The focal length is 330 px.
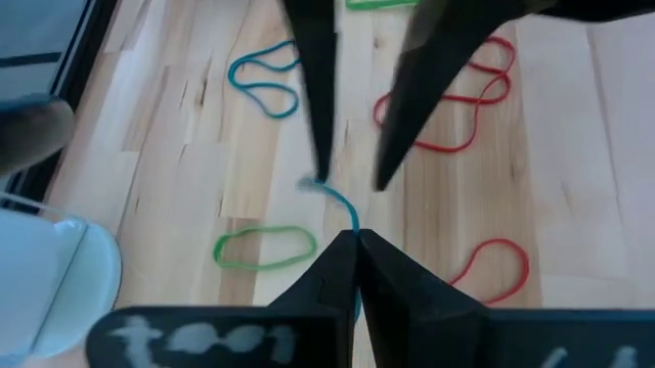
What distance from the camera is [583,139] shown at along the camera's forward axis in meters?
0.206

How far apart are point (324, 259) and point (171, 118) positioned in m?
0.270

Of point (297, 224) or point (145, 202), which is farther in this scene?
point (145, 202)

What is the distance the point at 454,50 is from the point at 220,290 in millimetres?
210

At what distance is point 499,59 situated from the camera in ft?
0.777

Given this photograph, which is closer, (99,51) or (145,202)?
(145,202)

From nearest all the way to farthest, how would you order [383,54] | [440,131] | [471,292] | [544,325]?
[544,325]
[471,292]
[440,131]
[383,54]

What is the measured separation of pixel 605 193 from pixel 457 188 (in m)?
0.082

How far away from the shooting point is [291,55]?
0.287 meters

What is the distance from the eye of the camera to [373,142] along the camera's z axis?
0.241 m

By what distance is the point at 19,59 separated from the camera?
1860mm

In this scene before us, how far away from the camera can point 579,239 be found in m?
0.189

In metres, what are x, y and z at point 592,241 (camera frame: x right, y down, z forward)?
(0.150, 0.031, 0.187)

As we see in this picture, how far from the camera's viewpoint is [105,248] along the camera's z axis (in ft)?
0.843

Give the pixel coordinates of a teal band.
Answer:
[351, 209]

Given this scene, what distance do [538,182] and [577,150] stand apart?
3.2 cm

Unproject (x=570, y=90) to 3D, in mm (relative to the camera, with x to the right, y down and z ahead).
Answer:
(160, -65, 217)

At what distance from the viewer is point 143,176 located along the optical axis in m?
0.284
